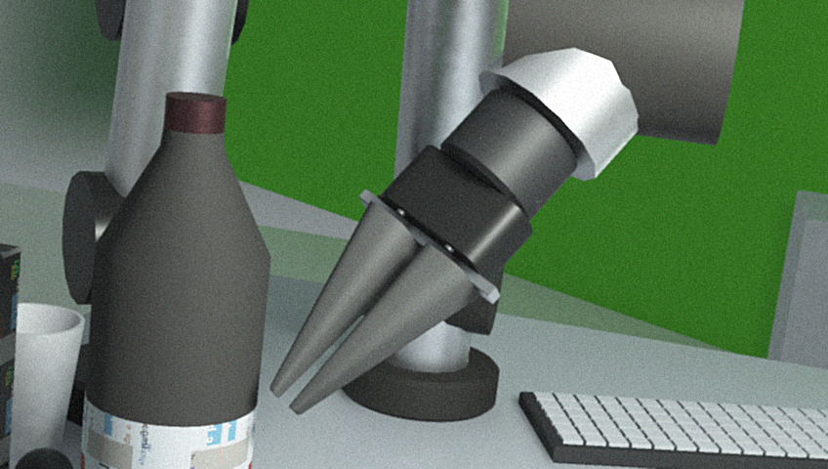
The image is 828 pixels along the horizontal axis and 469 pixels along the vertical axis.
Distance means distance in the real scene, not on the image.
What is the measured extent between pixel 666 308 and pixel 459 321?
3.71 meters

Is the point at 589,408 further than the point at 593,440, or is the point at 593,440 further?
the point at 589,408

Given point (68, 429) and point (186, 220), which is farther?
point (68, 429)

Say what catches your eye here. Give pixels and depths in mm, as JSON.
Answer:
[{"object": "keyboard", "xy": [675, 433], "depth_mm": 1169}]

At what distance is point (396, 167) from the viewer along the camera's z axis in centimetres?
116.2

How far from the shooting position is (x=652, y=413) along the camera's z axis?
47.76 inches

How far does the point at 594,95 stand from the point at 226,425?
24.5 cm

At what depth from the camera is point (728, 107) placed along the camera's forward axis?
4.56 meters

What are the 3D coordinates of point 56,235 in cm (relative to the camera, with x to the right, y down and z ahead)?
(-128.3, 0.5, 506.7)

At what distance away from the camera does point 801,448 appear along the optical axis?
3.831 feet

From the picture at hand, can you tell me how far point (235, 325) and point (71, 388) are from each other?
0.39 metres

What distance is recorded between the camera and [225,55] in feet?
3.40

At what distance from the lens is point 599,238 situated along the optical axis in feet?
16.32

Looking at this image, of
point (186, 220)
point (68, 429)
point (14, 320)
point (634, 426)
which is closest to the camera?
point (186, 220)

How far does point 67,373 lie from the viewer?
39.93 inches

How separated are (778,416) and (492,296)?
0.63 m

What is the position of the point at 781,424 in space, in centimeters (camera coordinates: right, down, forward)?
(31.8, 16.4, 122.2)

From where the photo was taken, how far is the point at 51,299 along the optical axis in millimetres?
4325
